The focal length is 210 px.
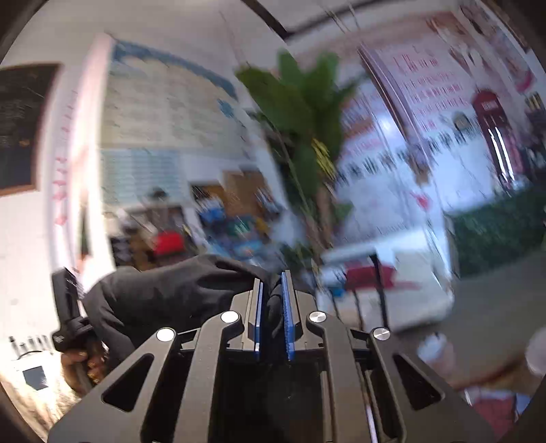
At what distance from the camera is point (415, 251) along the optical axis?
1553mm

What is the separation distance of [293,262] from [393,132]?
1854 millimetres

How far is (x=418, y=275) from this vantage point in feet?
4.453

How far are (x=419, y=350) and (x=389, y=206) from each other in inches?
65.32

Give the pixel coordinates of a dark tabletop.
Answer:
(495,307)

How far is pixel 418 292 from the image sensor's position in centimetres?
121.0

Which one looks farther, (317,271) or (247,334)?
(317,271)

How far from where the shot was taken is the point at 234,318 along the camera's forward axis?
0.074 m

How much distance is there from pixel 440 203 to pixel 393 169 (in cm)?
68.9

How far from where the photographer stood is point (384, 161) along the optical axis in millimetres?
2073

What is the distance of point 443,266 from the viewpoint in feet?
3.957

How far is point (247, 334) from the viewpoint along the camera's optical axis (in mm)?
72

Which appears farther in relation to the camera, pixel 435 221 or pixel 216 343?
pixel 435 221

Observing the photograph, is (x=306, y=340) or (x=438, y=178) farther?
(x=438, y=178)

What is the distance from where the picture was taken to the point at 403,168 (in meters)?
1.981

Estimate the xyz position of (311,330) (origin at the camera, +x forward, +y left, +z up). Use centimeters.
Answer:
(7.2, -1.6, -4.3)

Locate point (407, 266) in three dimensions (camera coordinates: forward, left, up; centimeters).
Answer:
(150.7, -117.9, -40.3)

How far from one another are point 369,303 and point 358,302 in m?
0.088
